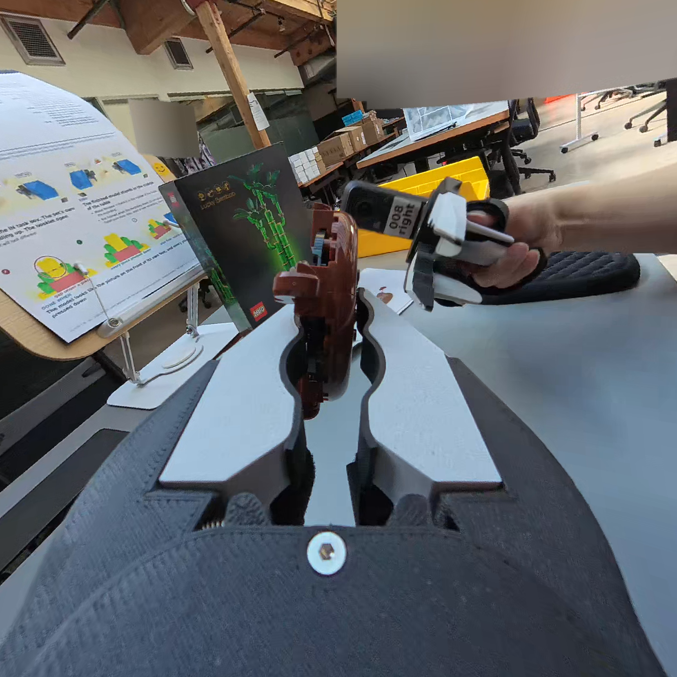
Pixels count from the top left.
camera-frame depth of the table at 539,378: 30 cm
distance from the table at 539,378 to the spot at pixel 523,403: 3 cm
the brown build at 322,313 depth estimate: 11 cm
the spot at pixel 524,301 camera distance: 39 cm
